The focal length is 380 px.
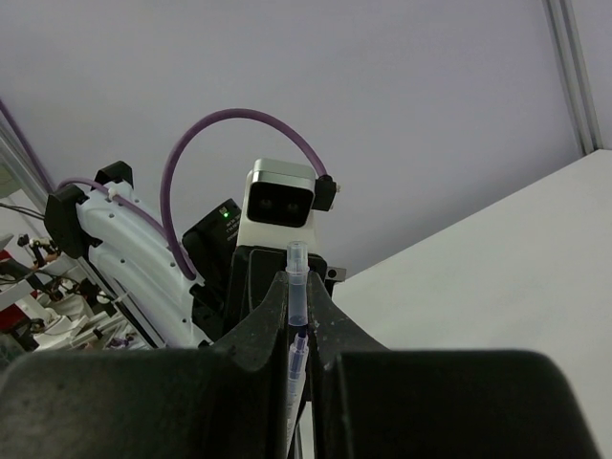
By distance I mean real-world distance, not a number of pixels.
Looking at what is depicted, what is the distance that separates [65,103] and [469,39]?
76.1 centimetres

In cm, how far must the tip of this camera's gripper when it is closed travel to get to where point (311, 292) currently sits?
2.8

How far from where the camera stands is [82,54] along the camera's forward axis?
652 mm

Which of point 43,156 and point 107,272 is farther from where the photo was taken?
point 43,156

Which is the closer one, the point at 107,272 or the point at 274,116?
the point at 107,272

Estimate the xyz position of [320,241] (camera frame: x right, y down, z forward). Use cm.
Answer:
(3.5, 2.4, 80.4)

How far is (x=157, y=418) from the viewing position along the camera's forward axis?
0.031m

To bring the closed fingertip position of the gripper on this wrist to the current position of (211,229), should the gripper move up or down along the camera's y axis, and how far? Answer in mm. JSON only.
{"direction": "up", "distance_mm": 22}

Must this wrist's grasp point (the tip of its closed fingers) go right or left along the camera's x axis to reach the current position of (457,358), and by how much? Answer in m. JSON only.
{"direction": "right", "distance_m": 0.016}

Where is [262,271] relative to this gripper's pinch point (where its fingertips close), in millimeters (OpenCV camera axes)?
(-24, 5, 86)

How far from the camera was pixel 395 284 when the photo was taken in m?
0.667

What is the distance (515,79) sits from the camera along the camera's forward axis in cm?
73.6

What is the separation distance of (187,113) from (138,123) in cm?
9.5

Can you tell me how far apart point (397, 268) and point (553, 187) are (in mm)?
327

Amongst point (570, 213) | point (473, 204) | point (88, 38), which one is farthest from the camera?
point (473, 204)

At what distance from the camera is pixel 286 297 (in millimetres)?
118

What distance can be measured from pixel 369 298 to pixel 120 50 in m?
0.625

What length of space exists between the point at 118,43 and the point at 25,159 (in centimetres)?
27.5

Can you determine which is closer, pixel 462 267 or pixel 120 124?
pixel 462 267

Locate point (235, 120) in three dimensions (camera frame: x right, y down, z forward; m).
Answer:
(-0.130, -0.209, 0.708)

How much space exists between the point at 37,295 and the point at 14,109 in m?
0.875

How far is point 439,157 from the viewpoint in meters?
0.771

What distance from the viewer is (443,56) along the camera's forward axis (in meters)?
0.711

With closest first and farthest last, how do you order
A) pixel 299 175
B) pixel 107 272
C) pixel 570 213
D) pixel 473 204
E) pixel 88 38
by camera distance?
pixel 299 175, pixel 107 272, pixel 570 213, pixel 88 38, pixel 473 204

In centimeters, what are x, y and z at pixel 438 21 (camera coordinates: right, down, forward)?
(25.0, -38.9, 69.0)

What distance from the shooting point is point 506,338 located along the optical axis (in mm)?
453

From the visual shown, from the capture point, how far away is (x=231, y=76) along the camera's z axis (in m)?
0.686
